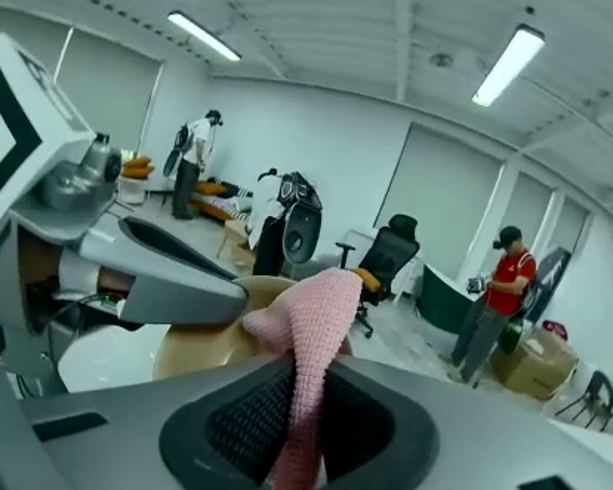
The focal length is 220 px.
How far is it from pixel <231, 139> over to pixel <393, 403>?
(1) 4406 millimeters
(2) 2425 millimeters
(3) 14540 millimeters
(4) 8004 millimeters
(1)
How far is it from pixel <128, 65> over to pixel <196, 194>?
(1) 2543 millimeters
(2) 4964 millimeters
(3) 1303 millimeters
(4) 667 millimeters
(1)
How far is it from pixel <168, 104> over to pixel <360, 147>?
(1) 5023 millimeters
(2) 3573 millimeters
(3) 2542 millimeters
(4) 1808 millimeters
(2)
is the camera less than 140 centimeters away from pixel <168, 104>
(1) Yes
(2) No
(2)
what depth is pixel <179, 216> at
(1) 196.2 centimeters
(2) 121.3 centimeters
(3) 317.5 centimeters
(3)
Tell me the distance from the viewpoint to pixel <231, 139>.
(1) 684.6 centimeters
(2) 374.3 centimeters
(2)
